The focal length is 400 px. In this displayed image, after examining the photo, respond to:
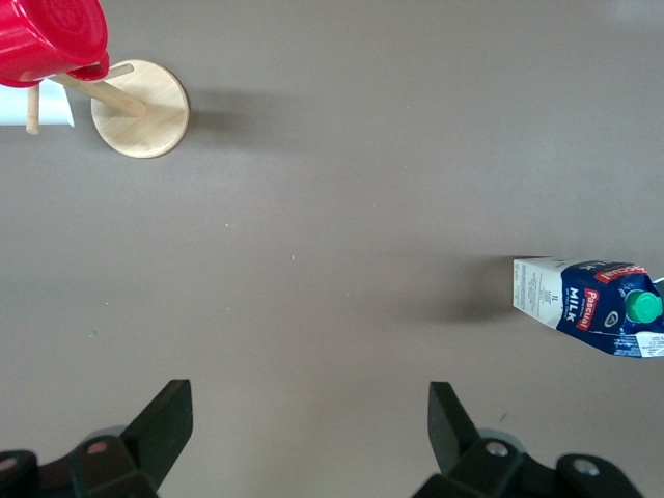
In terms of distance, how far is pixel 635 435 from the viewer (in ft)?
2.054

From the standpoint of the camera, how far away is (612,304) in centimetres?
39.9

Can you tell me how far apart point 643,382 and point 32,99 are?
838 millimetres

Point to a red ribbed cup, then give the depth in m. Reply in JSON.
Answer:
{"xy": [52, 35], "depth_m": 0.255}

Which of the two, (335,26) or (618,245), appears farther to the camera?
(618,245)

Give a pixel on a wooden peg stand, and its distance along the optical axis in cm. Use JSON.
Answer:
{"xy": [146, 115], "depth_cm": 52.8}

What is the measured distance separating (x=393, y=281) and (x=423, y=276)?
0.044 meters

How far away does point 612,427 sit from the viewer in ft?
2.046

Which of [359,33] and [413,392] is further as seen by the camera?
[413,392]

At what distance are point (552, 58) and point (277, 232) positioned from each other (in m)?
0.445

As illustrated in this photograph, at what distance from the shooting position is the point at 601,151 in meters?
0.562

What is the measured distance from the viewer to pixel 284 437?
2.001 ft

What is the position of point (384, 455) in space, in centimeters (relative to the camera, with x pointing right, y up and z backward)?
(7.6, -31.3, -61.9)

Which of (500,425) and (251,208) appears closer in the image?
(251,208)

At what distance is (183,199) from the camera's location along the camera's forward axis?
0.555 meters

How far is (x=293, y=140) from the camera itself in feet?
1.798

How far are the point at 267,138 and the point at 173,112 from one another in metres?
0.126

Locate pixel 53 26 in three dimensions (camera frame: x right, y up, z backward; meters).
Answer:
(-0.181, 0.145, -0.256)

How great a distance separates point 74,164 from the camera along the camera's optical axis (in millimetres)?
544
